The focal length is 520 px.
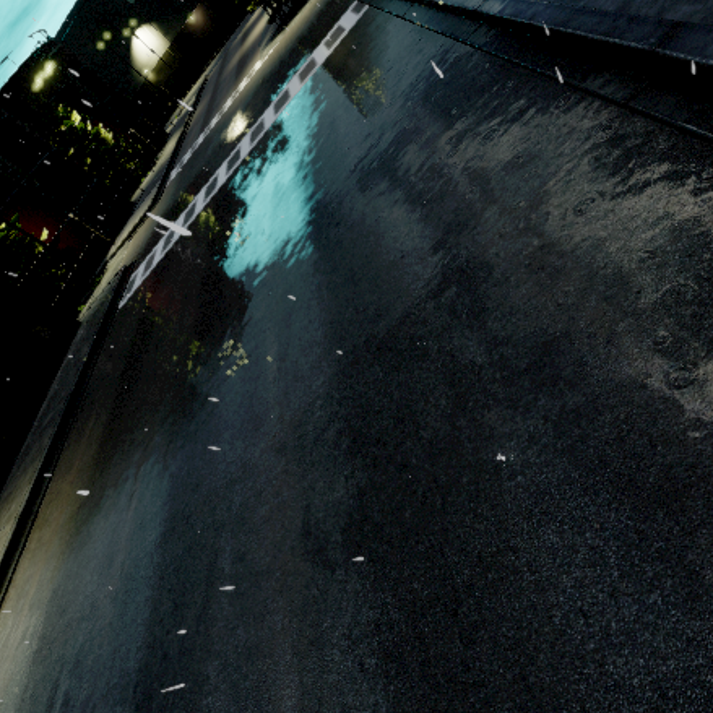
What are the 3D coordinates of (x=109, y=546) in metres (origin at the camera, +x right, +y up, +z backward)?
(-4.14, -3.24, -8.95)

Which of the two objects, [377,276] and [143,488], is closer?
[377,276]

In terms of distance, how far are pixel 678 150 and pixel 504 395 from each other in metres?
2.51

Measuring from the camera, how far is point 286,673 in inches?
172

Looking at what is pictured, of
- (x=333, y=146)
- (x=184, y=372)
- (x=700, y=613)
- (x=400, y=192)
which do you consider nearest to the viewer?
(x=700, y=613)

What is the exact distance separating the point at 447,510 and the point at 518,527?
0.68 metres

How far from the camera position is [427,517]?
163 inches

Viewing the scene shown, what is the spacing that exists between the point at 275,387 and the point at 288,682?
400 centimetres

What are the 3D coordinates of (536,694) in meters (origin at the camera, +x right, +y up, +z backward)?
(1.04, -1.95, -2.82)

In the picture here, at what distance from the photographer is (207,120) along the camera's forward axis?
3727 cm

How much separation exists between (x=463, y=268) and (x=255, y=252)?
23.6 feet

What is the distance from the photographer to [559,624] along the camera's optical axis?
293 cm

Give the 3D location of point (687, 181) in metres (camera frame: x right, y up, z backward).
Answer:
(2.63, 1.38, -4.01)

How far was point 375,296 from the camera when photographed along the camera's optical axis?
22.1 ft

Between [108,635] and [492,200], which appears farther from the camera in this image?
[108,635]

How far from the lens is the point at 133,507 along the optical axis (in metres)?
9.08

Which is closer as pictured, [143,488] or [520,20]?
[520,20]

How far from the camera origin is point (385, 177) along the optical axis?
8621mm

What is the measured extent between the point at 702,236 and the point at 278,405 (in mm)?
5220

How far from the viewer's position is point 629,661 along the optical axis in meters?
2.57

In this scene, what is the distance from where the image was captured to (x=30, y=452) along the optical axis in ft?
58.5

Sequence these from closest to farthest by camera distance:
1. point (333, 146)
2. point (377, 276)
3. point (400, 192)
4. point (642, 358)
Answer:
1. point (642, 358)
2. point (377, 276)
3. point (400, 192)
4. point (333, 146)

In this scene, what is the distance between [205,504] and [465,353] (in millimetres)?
4366
